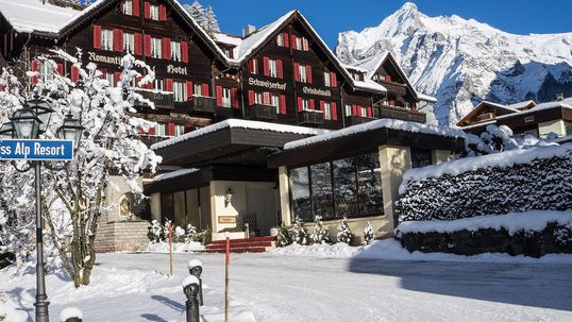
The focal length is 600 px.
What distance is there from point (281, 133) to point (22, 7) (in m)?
23.6

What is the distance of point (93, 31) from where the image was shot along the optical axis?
38015 mm

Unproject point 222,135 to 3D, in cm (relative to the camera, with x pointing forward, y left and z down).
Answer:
(2344, 248, -100)

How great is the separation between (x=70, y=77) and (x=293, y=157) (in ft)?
54.3

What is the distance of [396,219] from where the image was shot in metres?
20.2

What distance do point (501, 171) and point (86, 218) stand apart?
11.1 meters

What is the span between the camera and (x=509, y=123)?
43340mm

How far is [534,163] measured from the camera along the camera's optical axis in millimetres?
15826

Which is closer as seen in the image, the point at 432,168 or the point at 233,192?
the point at 432,168

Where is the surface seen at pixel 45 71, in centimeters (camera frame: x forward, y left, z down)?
(3524, 1410, -524)

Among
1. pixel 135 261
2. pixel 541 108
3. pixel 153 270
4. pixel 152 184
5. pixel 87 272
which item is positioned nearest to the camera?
pixel 87 272

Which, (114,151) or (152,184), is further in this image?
(152,184)

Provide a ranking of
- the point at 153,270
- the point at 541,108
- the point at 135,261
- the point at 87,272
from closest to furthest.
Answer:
the point at 87,272
the point at 153,270
the point at 135,261
the point at 541,108

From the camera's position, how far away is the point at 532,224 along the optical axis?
48.8 feet

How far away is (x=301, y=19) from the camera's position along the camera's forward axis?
4688 cm

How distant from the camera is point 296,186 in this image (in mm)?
23999

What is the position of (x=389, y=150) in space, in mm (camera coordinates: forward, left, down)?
(20616, -3606, -371)

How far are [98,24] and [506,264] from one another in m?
31.8

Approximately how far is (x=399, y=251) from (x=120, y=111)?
912cm

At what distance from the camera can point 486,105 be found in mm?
48610

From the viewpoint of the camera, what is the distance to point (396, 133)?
67.4 ft

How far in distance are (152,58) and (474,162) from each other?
1117 inches

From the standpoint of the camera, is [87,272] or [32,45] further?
[32,45]
